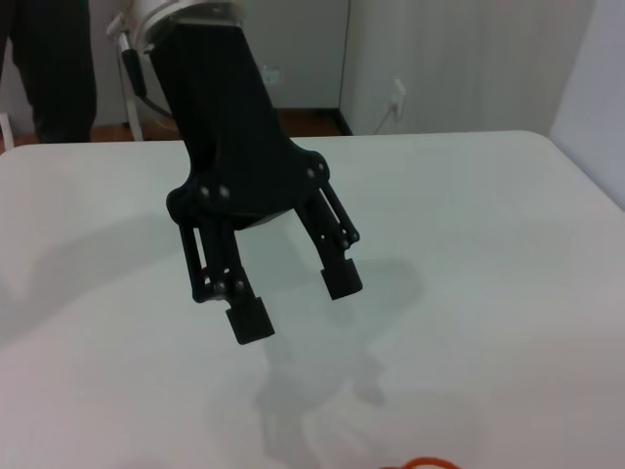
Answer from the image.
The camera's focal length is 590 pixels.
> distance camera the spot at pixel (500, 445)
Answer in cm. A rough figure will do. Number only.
38
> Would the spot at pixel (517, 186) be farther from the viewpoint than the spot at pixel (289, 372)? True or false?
true
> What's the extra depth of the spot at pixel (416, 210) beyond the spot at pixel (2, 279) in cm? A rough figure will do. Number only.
12
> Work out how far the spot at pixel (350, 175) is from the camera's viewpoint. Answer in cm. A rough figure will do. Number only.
61
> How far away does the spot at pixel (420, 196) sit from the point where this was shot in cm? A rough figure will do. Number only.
59
